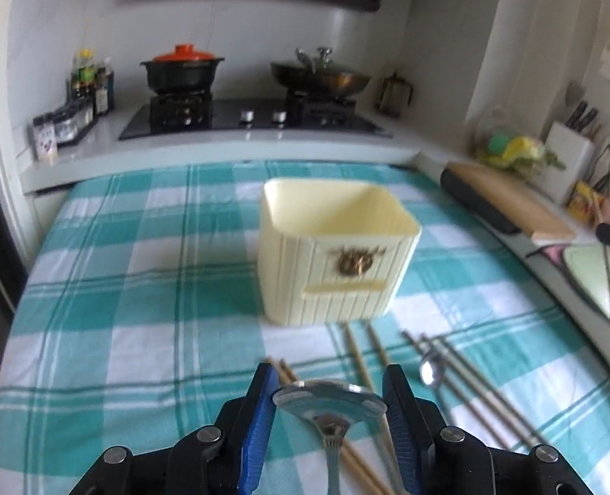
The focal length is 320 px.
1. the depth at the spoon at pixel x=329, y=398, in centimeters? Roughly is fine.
I'd say 10 centimeters.
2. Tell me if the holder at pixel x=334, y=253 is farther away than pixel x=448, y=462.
yep
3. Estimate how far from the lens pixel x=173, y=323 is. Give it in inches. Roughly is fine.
About 14 inches from the camera.
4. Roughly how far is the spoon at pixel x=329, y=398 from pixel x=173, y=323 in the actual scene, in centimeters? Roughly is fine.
Roughly 29 centimeters.
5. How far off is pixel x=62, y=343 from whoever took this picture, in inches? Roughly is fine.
Depth: 11 inches.
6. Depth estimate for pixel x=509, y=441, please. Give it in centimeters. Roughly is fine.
It's roughly 26 centimeters from the lens.
